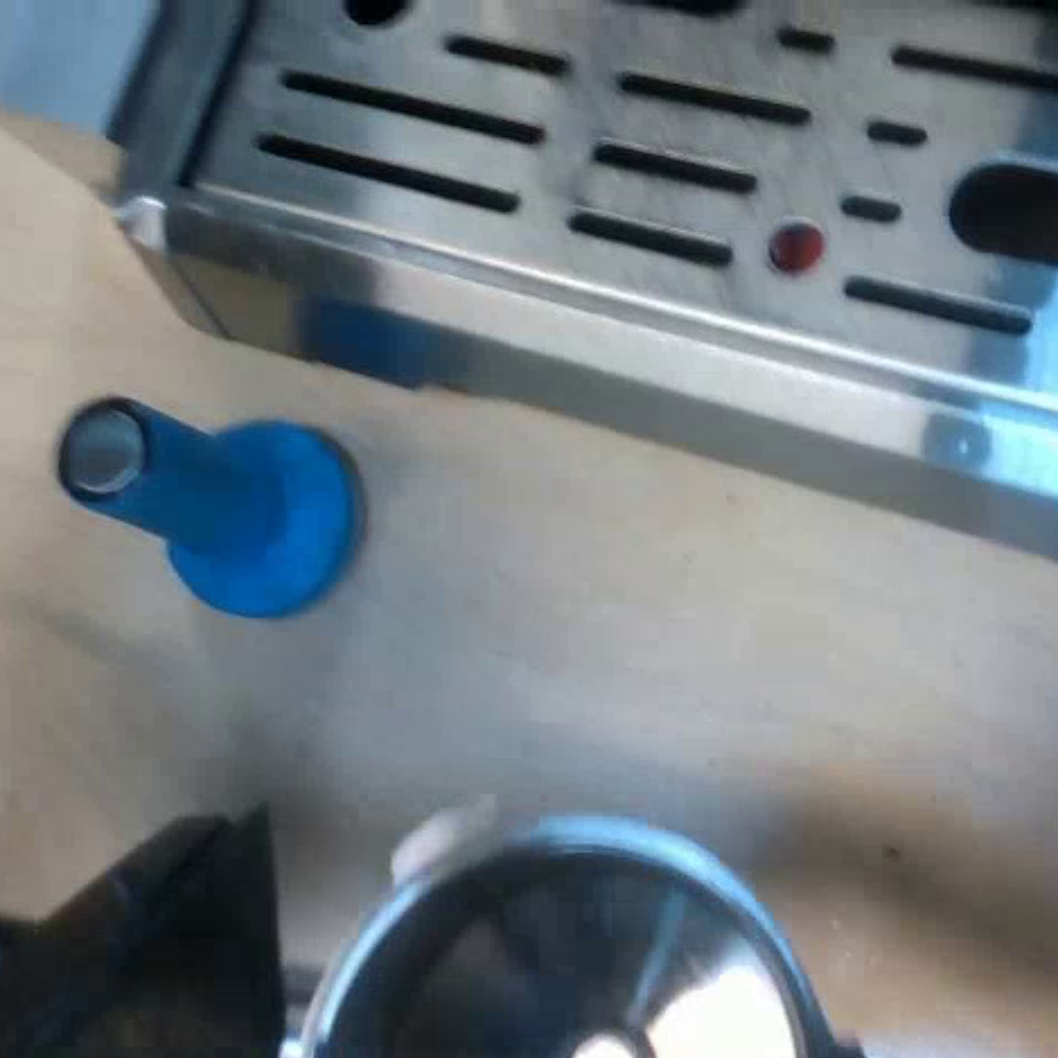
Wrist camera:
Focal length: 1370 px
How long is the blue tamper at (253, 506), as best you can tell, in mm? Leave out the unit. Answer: 70
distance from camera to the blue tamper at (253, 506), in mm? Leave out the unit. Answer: 329
